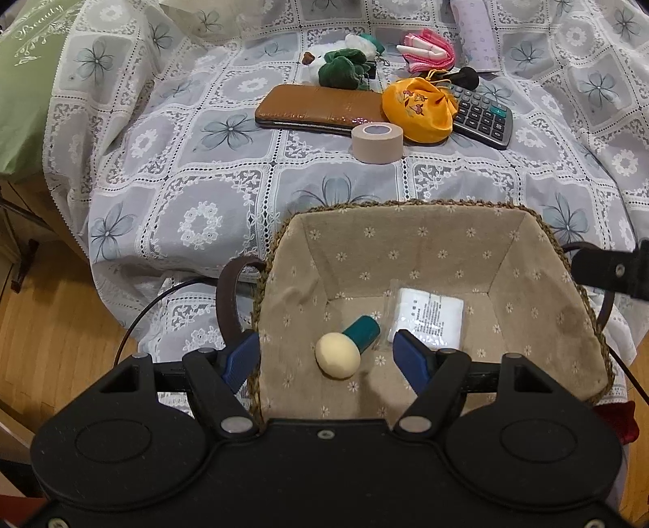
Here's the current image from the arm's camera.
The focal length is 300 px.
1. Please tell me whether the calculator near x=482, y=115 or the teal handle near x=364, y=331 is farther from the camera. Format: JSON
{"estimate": "calculator"}
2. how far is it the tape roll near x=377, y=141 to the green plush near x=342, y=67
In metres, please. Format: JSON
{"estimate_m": 0.132}
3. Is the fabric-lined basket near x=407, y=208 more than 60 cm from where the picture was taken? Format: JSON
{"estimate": false}
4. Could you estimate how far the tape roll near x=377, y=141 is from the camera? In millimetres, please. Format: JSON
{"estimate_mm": 247}
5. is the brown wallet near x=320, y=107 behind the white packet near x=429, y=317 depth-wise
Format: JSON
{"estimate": true}
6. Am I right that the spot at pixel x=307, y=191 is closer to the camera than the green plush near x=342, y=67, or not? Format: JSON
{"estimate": true}
